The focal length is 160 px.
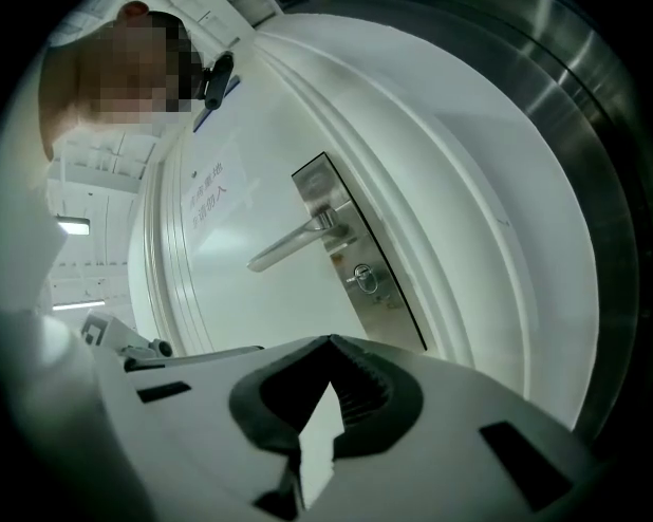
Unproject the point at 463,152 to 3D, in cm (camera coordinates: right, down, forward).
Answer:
(14.2, -11.3, 11.5)

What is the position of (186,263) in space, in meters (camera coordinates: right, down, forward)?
(-0.438, 0.009, 0.410)

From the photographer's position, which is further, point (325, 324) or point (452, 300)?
point (325, 324)

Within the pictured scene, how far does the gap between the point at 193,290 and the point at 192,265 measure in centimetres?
7.2

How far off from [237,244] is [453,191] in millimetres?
365

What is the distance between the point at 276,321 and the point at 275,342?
0.044 m

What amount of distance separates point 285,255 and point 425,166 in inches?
7.47

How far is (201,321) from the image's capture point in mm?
383

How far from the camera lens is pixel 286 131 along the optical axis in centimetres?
26.4

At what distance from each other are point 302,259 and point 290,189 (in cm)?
12.3

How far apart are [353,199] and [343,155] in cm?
6.1

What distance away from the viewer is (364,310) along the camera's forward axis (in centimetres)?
20.3

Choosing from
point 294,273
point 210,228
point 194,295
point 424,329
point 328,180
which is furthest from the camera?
point 194,295

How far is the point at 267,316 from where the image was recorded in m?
0.279

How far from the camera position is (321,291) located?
23.7 cm

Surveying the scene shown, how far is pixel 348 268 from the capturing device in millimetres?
210

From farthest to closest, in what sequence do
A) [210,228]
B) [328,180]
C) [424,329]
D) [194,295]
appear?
[194,295] > [210,228] > [328,180] > [424,329]

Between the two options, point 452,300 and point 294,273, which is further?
point 294,273

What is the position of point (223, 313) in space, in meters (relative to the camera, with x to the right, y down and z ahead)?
(-0.245, 0.124, 0.334)

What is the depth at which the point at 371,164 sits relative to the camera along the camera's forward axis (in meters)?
0.173

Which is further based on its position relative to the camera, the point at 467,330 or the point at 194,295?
the point at 194,295

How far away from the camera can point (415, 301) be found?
7.19 inches

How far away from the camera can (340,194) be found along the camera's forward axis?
214 millimetres
